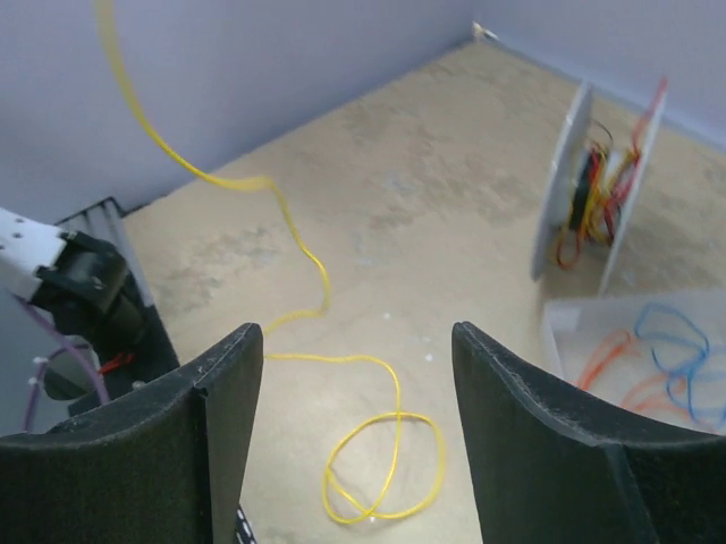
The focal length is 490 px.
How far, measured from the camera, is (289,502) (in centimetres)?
44.5

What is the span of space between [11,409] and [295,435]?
34.1cm

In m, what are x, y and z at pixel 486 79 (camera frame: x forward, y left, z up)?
(0.816, -0.203, 0.317)

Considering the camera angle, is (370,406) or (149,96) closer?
(370,406)

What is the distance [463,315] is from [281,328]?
8.16 inches

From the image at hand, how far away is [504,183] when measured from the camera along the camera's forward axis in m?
0.657

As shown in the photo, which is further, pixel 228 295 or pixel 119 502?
pixel 228 295

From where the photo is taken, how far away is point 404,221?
64.5 centimetres

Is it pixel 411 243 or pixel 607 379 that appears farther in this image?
pixel 411 243

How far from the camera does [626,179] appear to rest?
16.55 inches

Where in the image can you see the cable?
(326,285)

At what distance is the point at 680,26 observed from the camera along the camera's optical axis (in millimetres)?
621

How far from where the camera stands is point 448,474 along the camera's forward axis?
1.432 ft

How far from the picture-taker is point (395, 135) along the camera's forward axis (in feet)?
2.502

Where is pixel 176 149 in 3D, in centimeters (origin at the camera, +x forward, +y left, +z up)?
(78.9, 29.9, 19.7)

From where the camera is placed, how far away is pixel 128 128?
2.399 ft

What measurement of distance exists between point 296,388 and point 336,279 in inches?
5.76

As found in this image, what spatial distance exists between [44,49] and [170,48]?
155 millimetres
